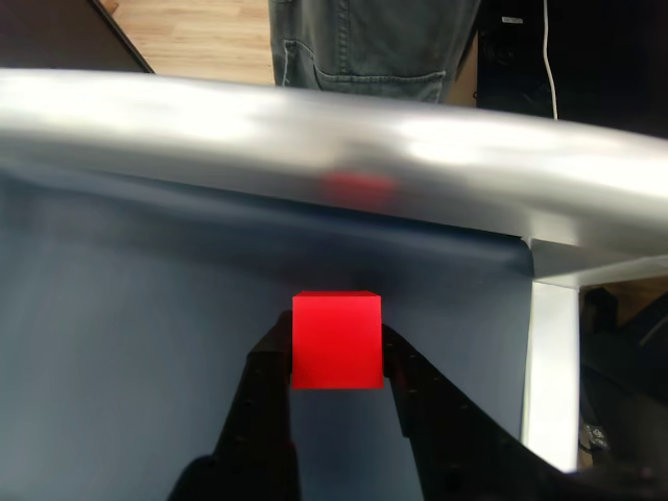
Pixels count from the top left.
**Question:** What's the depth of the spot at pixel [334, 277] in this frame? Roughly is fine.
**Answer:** about 0.20 m

